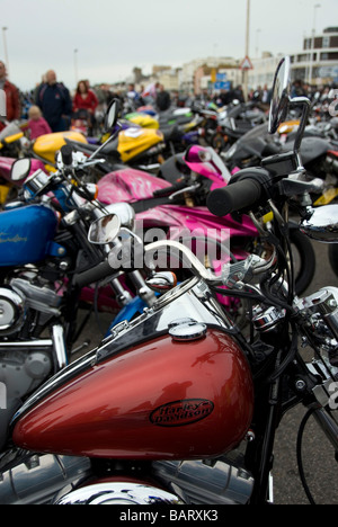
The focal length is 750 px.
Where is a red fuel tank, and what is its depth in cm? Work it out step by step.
Position in the image: (149, 403)
Endpoints: (14, 432), (250, 383)
Size in the image = sqrt((250 - 14)^2 + (432 - 383)^2) = 241 px
True size: about 54.6 cm
Depth = focal length * true size / size in the image = 750 * 54.6 / 241 = 169.9 cm
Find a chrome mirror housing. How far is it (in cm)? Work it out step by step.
Position in the image: (104, 230)
Endpoints: (90, 241), (118, 217)
Size in the image = sqrt((118 - 90)^2 + (241 - 217)^2) = 37 px
True size: about 9.8 cm
Depth = focal length * true size / size in the image = 750 * 9.8 / 37 = 198.6 cm
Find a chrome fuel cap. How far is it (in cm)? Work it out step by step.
Position in the image: (187, 330)
Endpoints: (169, 329), (205, 330)
Size in the image = sqrt((205 - 169)^2 + (330 - 329)^2) = 36 px
True size: about 8.3 cm
Depth = focal length * true size / size in the image = 750 * 8.3 / 36 = 172.9 cm
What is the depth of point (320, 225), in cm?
168.3
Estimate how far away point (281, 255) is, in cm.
177.7
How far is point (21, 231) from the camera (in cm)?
278.7
